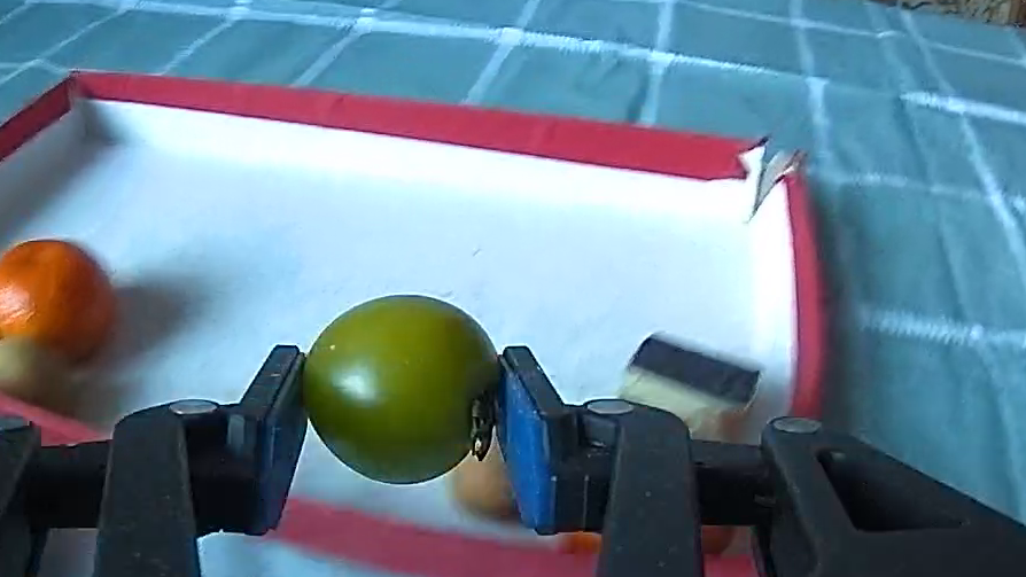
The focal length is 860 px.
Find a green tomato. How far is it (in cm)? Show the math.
Pixel: (393, 383)
Edges: (360, 472), (430, 298)
Size in the image = sqrt((430 - 360)^2 + (472 - 298)^2) = 188 px
Physical size: about 3.0 cm
Depth = focal length * physical size / size in the image = 860 * 3.0 / 188 = 13.7 cm
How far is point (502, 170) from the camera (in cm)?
34.3
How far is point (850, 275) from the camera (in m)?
0.29
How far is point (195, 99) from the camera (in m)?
0.38
